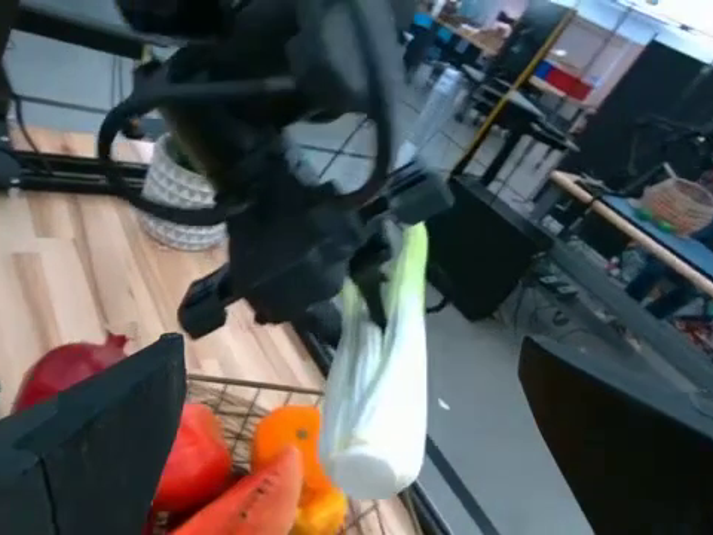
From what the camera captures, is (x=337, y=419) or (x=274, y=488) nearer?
(x=337, y=419)

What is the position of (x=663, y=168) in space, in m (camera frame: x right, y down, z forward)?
(1.638, -0.531, 2.727)

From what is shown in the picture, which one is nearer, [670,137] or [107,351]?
[107,351]

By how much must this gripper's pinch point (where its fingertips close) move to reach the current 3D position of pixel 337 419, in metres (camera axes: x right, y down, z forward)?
(-0.012, 0.065, 0.158)

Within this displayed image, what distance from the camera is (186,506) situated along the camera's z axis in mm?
316

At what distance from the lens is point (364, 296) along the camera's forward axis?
0.31 meters

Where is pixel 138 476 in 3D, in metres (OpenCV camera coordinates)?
(-0.037, 0.036, 0.079)

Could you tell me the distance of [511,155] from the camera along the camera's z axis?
3194mm

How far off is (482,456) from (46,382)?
1.88 meters

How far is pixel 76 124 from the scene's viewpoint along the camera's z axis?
93.32 inches

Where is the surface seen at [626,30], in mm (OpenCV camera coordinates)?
(2582, -2284, 4867)

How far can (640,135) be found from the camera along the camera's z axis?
2853 millimetres

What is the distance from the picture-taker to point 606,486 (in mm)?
85

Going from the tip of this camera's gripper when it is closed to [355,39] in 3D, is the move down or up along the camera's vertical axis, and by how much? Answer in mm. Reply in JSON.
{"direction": "up", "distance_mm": 117}

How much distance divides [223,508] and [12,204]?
52.6 cm

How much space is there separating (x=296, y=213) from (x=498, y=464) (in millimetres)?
1930

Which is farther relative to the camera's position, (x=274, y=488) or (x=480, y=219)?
(x=480, y=219)

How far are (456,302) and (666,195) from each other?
3.803ft

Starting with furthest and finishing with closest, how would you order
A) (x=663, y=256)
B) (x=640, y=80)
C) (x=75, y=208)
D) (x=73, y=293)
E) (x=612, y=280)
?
(x=640, y=80), (x=612, y=280), (x=663, y=256), (x=75, y=208), (x=73, y=293)

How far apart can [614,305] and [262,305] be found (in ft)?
8.56

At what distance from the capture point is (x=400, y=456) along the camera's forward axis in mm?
255

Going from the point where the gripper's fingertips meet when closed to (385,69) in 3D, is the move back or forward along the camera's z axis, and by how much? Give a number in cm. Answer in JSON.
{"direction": "forward", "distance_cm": 10.8}

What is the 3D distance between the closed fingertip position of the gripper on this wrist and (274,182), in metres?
0.17

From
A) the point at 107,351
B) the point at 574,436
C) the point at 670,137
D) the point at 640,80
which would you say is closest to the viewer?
the point at 574,436

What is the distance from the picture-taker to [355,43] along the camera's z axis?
208mm

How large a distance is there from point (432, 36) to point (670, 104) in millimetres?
2236

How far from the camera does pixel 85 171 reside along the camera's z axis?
69.7 cm
